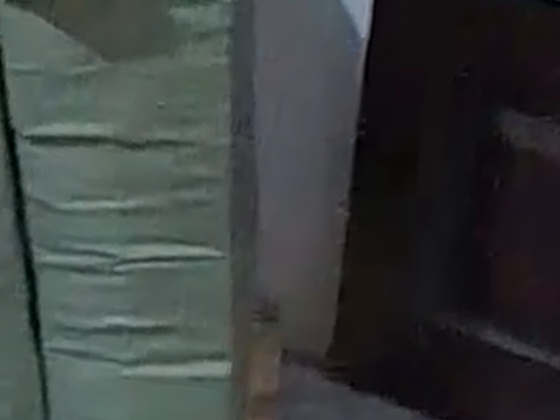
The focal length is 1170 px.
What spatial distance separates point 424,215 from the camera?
1.765 meters

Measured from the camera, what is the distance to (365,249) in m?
1.824

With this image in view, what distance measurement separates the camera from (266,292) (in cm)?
189.3

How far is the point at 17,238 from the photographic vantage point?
1.268 metres

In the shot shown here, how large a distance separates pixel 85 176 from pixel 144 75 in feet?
0.499

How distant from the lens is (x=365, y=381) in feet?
6.089

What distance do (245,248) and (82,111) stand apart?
23.2 cm

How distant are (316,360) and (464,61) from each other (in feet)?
1.846

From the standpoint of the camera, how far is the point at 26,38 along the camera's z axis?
1135mm

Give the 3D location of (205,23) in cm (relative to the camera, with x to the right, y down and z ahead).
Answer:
(-7.5, -18.8, 116.9)

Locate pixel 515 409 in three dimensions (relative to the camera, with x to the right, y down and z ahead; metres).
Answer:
(0.341, 0.291, 1.776)

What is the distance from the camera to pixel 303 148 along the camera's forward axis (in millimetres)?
1798

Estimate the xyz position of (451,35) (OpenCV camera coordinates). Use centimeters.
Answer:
(22.4, -23.1, 156.1)

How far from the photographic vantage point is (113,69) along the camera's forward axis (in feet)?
3.739

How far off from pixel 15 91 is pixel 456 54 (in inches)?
25.72

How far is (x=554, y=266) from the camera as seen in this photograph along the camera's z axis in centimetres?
170.3

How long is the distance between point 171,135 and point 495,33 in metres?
0.531
